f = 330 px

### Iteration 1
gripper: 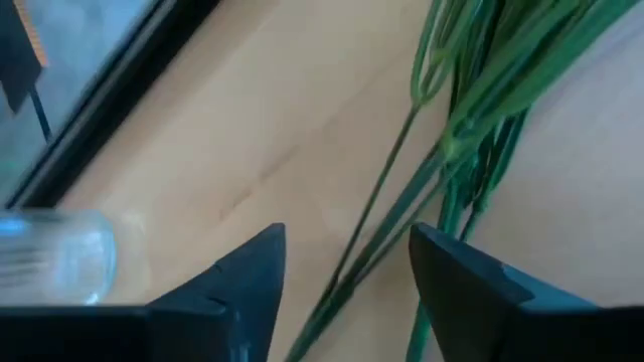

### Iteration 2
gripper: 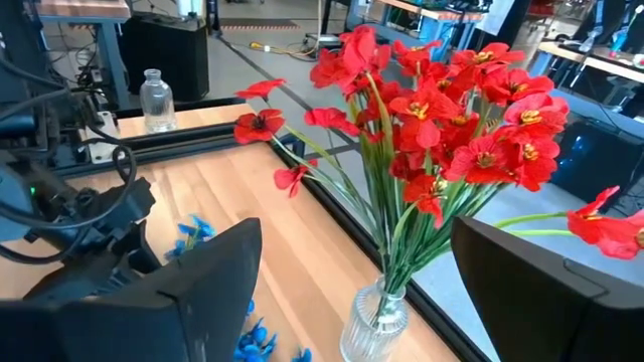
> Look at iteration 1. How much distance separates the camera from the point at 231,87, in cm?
17.7 cm.
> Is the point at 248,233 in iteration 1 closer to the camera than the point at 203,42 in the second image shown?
Yep.
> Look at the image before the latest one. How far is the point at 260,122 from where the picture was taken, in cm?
16.6 cm.
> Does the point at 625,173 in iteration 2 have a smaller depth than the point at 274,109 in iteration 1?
Nope.
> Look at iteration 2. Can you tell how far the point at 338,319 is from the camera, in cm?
41.7 cm.
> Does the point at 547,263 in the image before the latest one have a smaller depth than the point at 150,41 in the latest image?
Yep.
